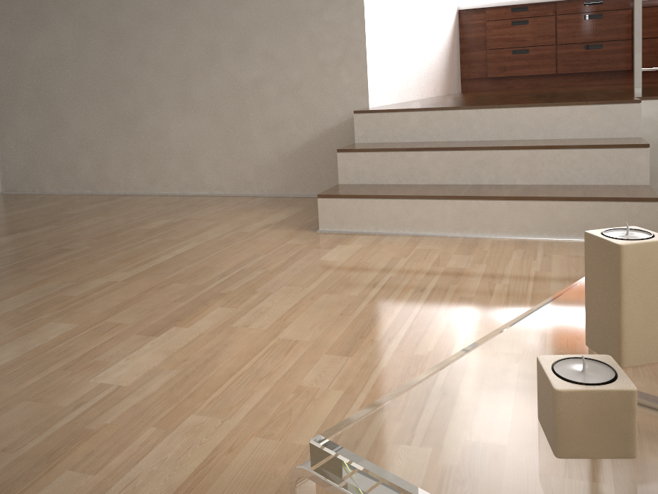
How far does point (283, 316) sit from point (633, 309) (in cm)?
104

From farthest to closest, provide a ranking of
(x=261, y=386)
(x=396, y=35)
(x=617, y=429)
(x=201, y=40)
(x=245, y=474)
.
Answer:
(x=396, y=35)
(x=201, y=40)
(x=261, y=386)
(x=245, y=474)
(x=617, y=429)

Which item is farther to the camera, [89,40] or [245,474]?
[89,40]

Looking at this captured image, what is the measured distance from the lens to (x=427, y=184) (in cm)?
252

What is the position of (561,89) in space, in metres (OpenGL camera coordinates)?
(1.86, 1.25, -4.82)

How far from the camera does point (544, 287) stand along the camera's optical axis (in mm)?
1699

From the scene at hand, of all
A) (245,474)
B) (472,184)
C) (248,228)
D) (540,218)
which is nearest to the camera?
(245,474)

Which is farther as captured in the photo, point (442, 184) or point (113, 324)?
point (442, 184)

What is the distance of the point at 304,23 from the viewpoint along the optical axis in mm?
3033

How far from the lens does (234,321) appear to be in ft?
5.23

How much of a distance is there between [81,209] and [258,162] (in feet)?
3.10

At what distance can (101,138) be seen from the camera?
365 centimetres

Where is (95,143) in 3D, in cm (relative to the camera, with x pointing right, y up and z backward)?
(-139, 61, -368)

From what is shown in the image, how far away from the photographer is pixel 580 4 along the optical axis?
5.15 metres

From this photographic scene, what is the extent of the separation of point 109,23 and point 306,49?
48.6 inches

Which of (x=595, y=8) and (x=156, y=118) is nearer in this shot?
(x=156, y=118)

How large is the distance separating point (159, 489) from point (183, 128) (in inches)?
107

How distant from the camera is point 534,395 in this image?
0.64 m

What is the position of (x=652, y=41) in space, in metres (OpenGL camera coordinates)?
(2.75, 1.73, -5.04)

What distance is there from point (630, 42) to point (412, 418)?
5.47 metres

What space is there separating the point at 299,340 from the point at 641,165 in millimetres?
1513

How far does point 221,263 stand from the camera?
6.92ft

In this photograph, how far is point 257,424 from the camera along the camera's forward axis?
1119 mm
